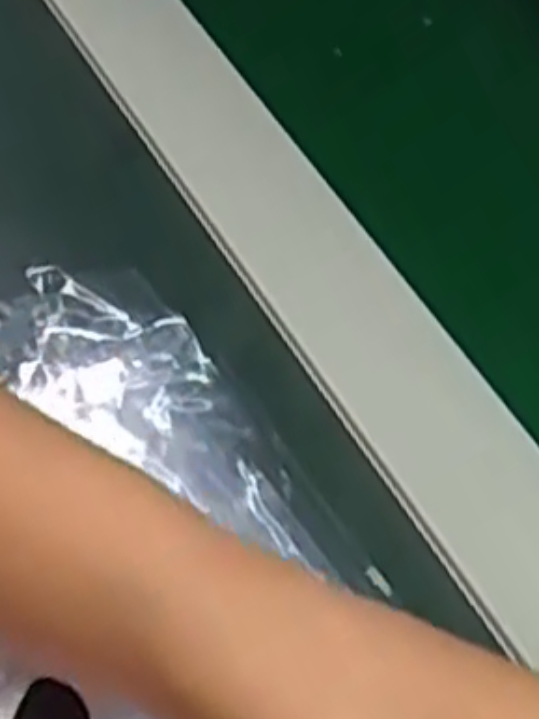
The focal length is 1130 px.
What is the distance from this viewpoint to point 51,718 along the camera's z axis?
0.853ft

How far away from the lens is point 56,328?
317 mm

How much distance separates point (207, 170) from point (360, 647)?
1.180 ft

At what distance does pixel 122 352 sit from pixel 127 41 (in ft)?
0.632

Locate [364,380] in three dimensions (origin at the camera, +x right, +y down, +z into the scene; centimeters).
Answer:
(5.0, 1.0, 59.9)

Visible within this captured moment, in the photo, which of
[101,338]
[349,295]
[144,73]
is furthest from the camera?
[349,295]

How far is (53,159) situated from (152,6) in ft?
0.251

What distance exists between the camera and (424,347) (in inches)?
23.39

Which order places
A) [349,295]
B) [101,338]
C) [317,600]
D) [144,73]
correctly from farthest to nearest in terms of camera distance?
[349,295]
[144,73]
[101,338]
[317,600]

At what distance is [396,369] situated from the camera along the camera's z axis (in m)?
0.600

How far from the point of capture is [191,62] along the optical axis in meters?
0.468

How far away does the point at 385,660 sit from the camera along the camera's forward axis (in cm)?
17.8

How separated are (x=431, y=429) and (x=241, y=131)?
0.685 feet

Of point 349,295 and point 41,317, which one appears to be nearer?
point 41,317

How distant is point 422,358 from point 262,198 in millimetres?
132

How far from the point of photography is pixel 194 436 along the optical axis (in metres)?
0.303

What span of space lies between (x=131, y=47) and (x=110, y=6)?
0.019m

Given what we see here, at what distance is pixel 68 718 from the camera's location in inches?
10.27

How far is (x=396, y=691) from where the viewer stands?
174 mm

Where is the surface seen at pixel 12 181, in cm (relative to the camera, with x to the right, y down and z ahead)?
(-10.2, -7.1, 44.1)

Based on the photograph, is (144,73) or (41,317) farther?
(144,73)

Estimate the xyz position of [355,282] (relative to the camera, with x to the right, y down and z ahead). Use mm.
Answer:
(43, -40, 567)
